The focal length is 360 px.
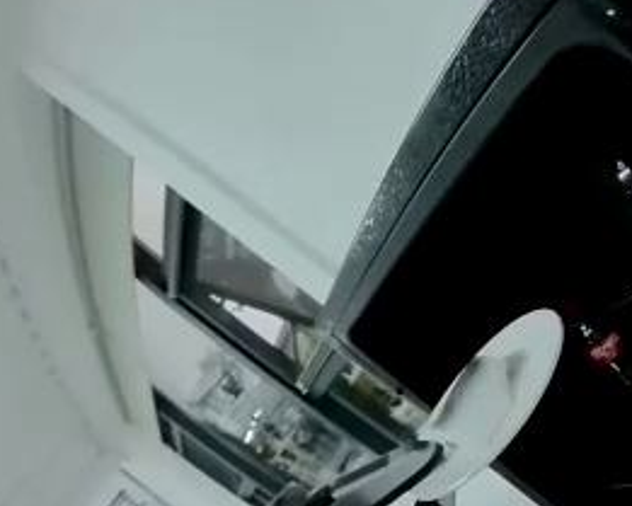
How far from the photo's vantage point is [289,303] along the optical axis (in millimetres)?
1554

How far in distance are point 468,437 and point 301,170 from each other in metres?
0.642

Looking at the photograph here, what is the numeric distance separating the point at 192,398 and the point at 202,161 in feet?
6.896

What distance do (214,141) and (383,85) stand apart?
0.416m

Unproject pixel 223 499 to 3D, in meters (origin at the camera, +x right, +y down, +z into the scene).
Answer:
(-1.081, 2.351, 3.197)

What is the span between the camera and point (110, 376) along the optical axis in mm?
2902

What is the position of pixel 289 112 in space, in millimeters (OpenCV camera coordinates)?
(-54, -255, 711)

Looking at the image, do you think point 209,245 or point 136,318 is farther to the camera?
point 136,318

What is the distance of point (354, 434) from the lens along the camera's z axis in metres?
1.543

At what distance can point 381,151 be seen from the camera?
63.5cm

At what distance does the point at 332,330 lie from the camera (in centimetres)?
35.5

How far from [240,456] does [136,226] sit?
2.021m

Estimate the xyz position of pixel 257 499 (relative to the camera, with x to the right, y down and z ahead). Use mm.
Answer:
(-683, 2223, 2983)

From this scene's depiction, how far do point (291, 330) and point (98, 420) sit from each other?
2.835 metres

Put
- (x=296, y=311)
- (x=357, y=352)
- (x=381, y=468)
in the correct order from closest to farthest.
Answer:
(x=381, y=468) < (x=357, y=352) < (x=296, y=311)

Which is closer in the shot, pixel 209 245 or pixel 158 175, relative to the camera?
pixel 158 175

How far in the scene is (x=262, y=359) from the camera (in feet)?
5.442

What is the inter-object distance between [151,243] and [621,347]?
70.88 inches

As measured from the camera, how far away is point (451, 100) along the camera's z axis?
0.501 ft

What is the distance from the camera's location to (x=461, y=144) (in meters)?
0.160

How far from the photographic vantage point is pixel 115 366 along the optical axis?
9.089 feet

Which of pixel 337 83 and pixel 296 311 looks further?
pixel 296 311

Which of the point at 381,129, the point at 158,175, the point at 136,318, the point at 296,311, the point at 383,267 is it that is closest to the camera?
the point at 383,267
